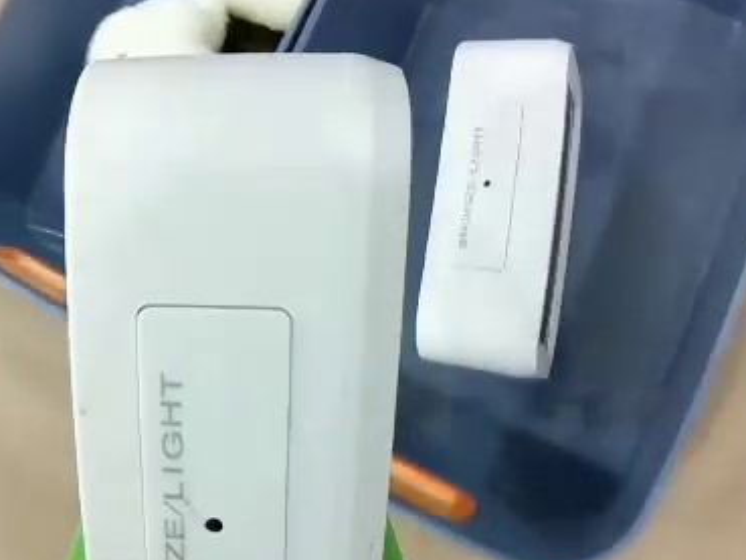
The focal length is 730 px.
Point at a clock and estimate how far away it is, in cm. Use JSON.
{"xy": [233, 445], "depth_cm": 9.9}
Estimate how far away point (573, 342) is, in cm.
31.9
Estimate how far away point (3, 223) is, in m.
0.430
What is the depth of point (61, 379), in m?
0.447
